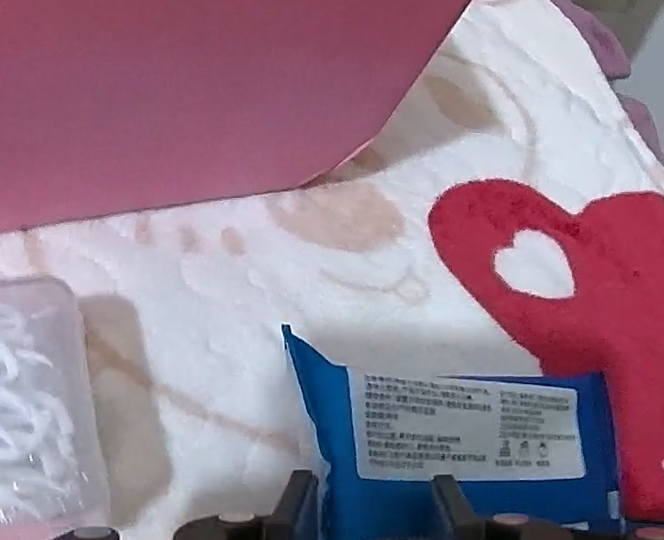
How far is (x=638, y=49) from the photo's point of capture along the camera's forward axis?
0.824 m

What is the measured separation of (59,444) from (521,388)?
0.121 metres

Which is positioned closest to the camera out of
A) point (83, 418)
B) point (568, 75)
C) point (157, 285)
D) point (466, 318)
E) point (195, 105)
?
point (83, 418)

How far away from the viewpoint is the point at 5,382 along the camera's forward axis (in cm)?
13.8

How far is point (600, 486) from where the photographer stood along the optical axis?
0.180 m

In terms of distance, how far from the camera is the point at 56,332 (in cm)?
14.9

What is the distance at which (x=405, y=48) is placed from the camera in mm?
179

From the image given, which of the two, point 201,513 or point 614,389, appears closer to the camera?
point 201,513

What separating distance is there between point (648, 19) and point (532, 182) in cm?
68.6

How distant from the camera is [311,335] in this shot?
205 millimetres

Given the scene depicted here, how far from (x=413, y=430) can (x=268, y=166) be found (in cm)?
9.5

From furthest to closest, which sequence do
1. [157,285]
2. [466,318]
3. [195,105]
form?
[466,318] > [157,285] > [195,105]

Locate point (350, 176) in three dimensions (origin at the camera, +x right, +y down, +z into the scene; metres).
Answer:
(0.007, -0.035, 0.247)

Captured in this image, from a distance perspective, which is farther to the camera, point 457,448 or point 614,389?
point 614,389

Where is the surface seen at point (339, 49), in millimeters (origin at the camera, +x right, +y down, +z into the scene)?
(1, -58, 169)

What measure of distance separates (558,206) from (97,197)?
194 mm

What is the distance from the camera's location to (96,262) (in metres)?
0.190

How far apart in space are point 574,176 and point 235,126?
183 mm

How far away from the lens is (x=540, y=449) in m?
0.173

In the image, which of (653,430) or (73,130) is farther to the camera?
(653,430)

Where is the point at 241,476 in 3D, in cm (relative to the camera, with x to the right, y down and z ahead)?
(-2.5, 5.5, 17.1)

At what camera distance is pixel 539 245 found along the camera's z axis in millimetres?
265

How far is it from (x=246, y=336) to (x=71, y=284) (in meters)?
0.054
